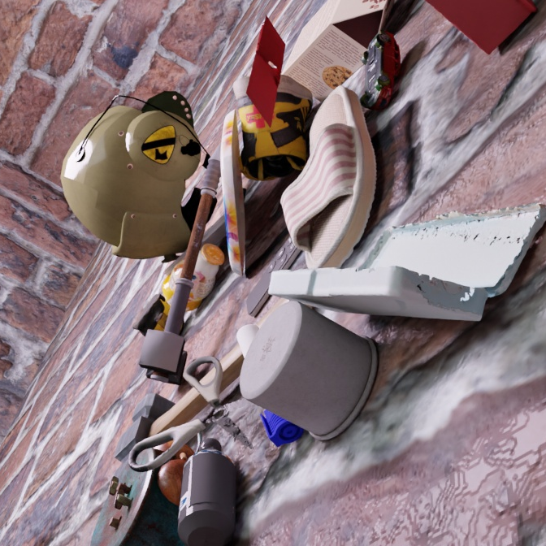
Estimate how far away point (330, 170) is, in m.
0.737
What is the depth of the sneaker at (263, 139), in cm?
99.9
